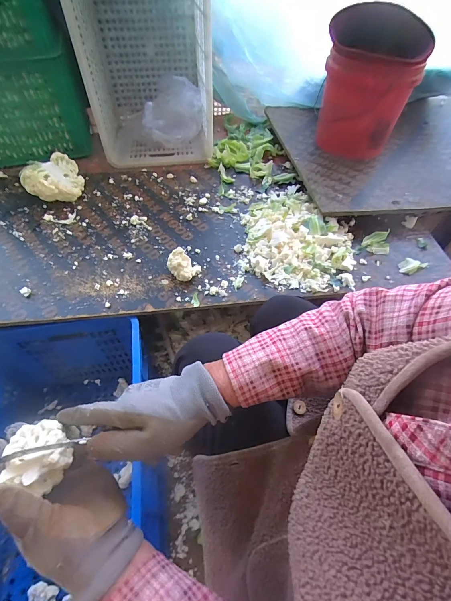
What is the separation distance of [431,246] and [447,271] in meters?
0.09

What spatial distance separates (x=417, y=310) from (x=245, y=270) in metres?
0.49

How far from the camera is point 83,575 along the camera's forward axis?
0.25m

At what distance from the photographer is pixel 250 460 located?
0.39 metres

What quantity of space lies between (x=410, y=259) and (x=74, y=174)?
0.97 metres

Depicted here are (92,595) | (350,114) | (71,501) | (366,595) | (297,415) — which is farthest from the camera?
(350,114)

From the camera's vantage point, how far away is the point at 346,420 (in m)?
0.20

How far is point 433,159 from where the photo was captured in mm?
1017

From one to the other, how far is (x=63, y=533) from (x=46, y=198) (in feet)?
2.71

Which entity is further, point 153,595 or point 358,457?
point 153,595

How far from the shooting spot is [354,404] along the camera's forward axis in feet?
0.63

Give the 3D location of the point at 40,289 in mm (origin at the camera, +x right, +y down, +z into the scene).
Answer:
(-426, -26, 700)

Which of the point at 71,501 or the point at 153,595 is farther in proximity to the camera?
the point at 71,501

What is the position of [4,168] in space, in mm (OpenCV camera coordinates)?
(-729, -435, 1001)

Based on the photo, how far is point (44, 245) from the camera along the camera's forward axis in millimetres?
779

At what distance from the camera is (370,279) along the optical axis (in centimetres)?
75.4

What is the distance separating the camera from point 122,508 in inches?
11.28

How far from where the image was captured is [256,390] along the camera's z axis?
0.32 metres

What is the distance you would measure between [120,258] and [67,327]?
20.5 cm

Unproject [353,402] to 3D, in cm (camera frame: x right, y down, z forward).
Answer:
(8.2, 6.5, 19.3)

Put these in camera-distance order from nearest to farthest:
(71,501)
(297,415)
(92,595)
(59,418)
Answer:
1. (92,595)
2. (71,501)
3. (59,418)
4. (297,415)

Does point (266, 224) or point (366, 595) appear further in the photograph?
point (266, 224)

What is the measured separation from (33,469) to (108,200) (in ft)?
2.57
